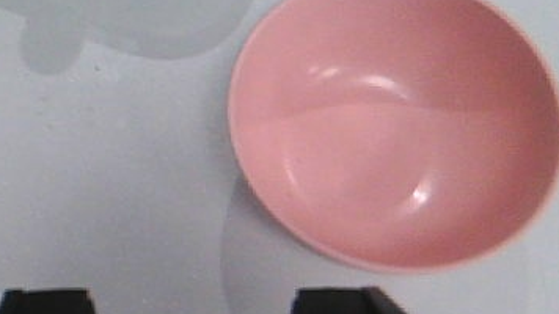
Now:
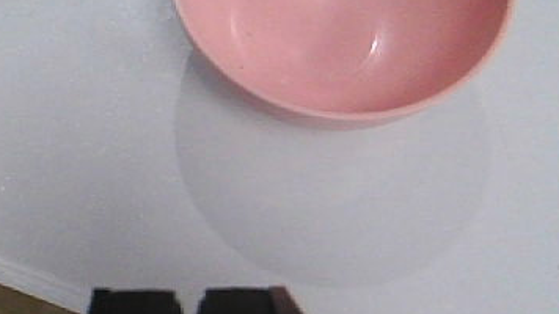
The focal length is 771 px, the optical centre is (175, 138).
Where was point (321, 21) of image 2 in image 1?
[370, 154]
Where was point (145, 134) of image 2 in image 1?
[193, 254]
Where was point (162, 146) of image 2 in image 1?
[209, 268]
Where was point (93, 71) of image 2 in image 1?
[146, 187]
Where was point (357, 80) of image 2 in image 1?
[403, 218]
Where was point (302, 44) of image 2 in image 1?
[350, 176]
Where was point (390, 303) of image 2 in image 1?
out of view
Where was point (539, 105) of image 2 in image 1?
out of view
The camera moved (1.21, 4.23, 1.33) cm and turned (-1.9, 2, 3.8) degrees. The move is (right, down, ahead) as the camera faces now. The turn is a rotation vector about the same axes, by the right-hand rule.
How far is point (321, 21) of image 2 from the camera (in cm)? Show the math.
Match in image 1: (370, 154)
Lens distortion: small
With the camera's turn undone = (370, 154) rotated by (1.9, -2, -3.8) degrees = (341, 116)
Disparity in y = 116 - 21 = 95 px
Pixels from centre = 116 - 138 = -22 px
Depth = (focal length * move down - pixels from centre * move ahead) / disparity = (771 * 4.23 - (-22) * 1.33) / 95 = (3261.33 - (-29.26)) / 95 = 3290.59 / 95 = 34.6 cm
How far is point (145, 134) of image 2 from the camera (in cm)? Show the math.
Match in image 1: (193, 254)
Lens distortion: small
With the camera's turn undone = (193, 254) rotated by (1.9, -2, -3.8) degrees = (173, 227)
Disparity in y = 227 - 134 = 93 px
Pixels from centre = 227 - 138 = 89 px
Depth = (focal length * move down - pixels from centre * move ahead) / disparity = (771 * 4.23 - 89 * 1.33) / 93 = (3261.33 - 118.37) / 93 = 3142.96 / 93 = 33.8 cm
